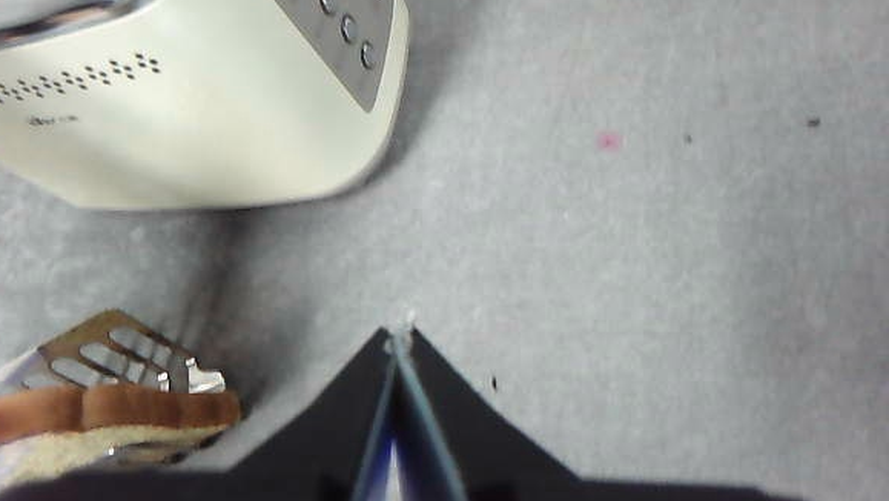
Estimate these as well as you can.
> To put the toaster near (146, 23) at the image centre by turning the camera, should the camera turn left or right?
left
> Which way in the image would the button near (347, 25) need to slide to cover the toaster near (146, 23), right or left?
left
